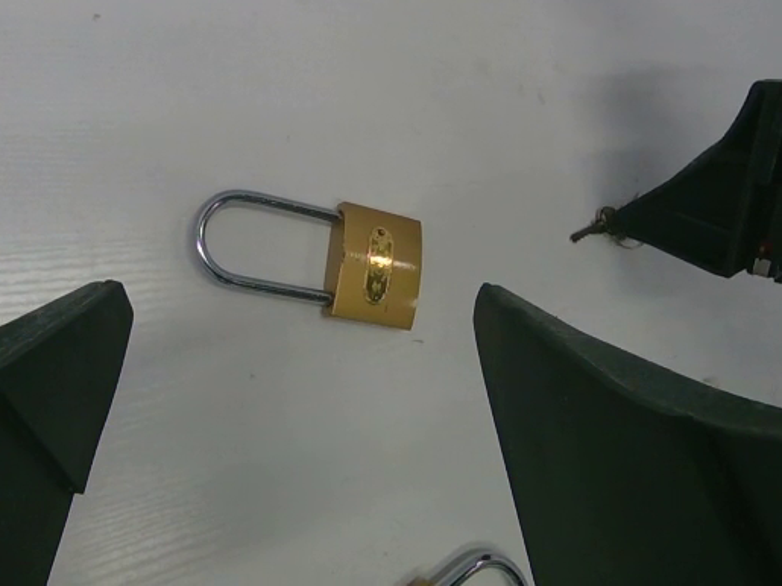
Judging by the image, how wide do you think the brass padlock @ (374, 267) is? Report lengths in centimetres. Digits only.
4.5
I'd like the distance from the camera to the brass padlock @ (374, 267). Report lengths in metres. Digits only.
0.285
